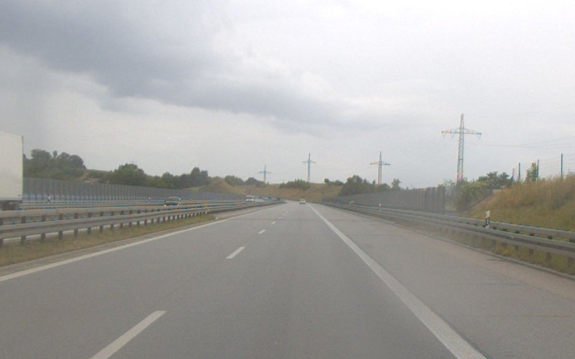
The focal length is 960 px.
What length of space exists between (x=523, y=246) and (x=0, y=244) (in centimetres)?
1481

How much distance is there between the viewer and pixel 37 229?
1050 inches

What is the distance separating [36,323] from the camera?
11.7 metres

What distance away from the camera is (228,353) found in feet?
31.0

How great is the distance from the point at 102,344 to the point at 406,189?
209ft

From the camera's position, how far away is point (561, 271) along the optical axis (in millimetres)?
21438

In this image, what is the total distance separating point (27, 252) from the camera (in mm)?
24931

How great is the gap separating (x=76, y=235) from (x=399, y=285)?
1788cm

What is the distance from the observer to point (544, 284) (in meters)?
17.8

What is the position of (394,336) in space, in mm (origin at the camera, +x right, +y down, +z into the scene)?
(1203, 1671, 10695)

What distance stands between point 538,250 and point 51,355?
19.4 metres

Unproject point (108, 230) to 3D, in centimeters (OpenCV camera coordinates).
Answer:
(-683, 186, 3705)

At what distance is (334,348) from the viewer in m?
9.91

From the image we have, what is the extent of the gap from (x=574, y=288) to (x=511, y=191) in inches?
1317

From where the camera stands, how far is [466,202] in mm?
55644

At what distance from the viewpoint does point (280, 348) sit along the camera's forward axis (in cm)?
980

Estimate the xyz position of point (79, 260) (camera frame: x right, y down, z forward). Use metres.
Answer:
(-5.00, 1.87, 23.38)

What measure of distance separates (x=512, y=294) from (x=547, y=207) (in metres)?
20.0
